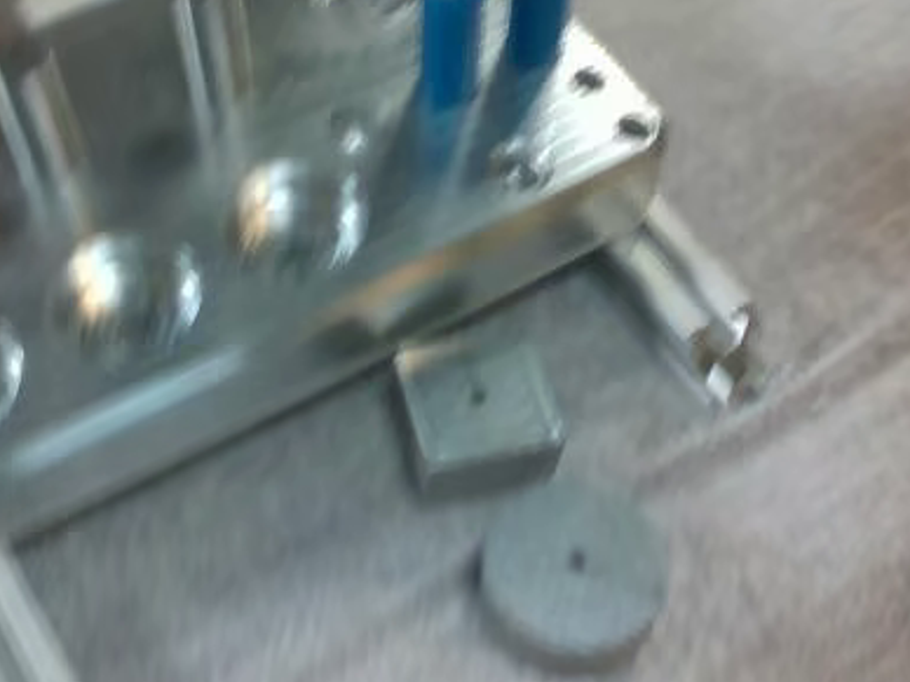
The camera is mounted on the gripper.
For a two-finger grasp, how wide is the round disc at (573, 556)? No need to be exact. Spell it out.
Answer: two inches
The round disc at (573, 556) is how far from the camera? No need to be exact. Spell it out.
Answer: fifteen inches
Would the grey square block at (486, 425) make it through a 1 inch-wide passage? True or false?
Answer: false
